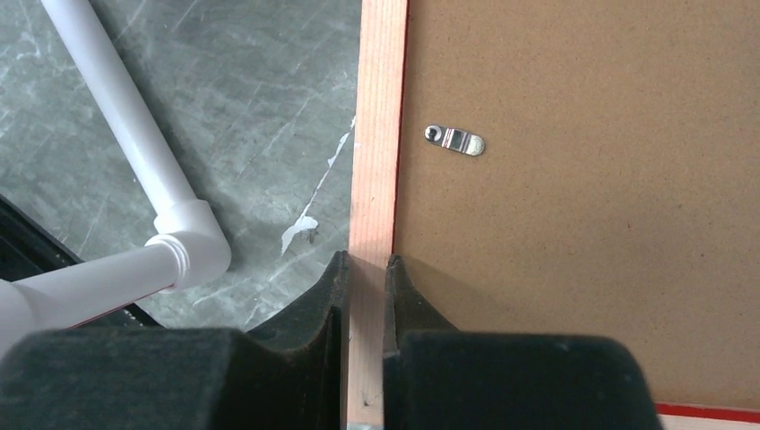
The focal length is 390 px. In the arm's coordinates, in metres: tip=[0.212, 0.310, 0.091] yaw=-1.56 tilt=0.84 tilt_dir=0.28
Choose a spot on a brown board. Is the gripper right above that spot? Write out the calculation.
Brown board: pixel (582, 232)
Where the gripper would land: (417, 236)
Offset right in the image ~ 0.078 m
Offset up in the image ~ 0.010 m
Image right, in the arm's axes = (cos(yaw), sin(yaw)) = (cos(-1.56), sin(-1.56)) = (0.011, -1.000)
Image up, in the arm's axes = (-sin(yaw), cos(yaw)) = (1.000, 0.011)
Move = offset right * image right + offset up * image up = 0.078 * (0.011, -1.000) + 0.010 * (1.000, 0.011) = (0.011, -0.078) m
New position = tip + move = (0.212, 0.310) + (0.011, -0.078) = (0.223, 0.232) m
Length of the move = sqrt(0.011**2 + (-0.078)**2) = 0.079 m
Lined up (within 0.02 m)? 0.079 >= 0.02, so no
